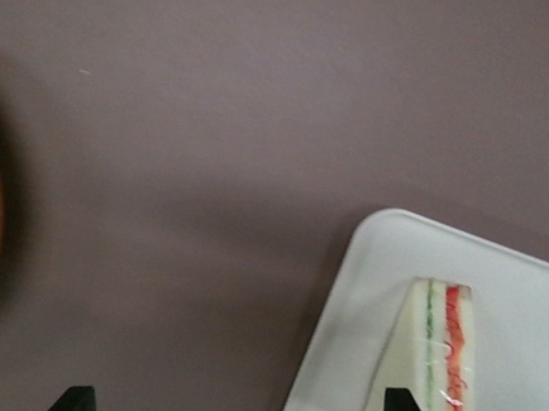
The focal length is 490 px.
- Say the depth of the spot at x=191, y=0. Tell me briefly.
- 0.376 m from the camera.
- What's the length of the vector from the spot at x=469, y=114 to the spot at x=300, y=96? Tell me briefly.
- Around 0.133 m.
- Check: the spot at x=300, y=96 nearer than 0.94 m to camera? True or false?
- True
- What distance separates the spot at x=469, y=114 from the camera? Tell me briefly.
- It's about 0.385 m away.
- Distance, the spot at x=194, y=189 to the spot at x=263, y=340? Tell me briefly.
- 0.142 m or so.
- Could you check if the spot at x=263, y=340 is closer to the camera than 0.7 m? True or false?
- True
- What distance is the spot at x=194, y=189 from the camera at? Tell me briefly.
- Maybe 0.398 m.
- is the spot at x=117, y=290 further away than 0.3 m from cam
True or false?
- True
